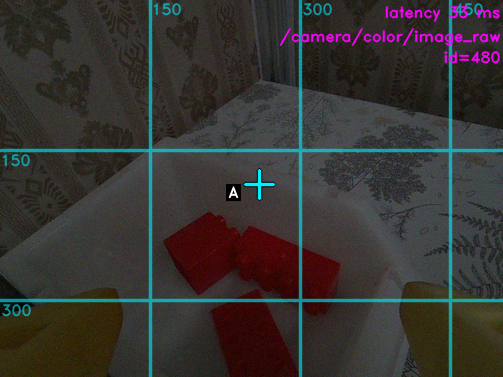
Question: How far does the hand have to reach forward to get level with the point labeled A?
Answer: about 8.9 centimeters

